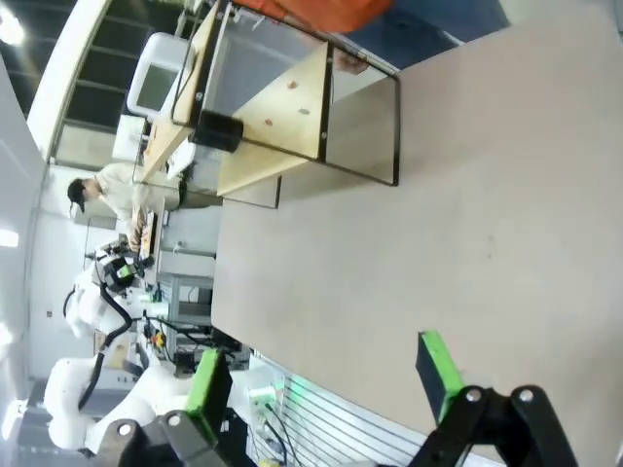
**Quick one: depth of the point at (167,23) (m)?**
5.48 meters

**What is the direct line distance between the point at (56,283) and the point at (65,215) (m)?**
1.21 meters

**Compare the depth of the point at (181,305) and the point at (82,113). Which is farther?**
the point at (82,113)

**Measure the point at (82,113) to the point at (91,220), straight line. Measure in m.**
2.00 meters

